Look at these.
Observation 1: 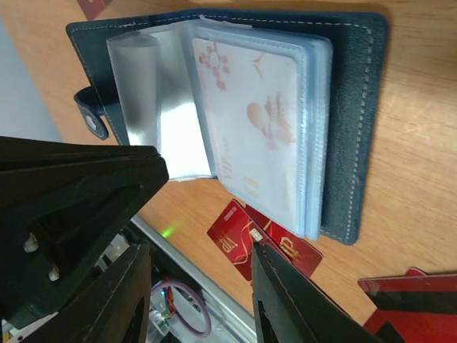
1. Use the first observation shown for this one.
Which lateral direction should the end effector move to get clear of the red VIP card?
Left
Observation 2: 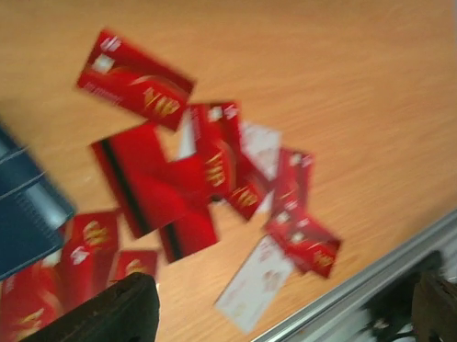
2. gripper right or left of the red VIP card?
Right
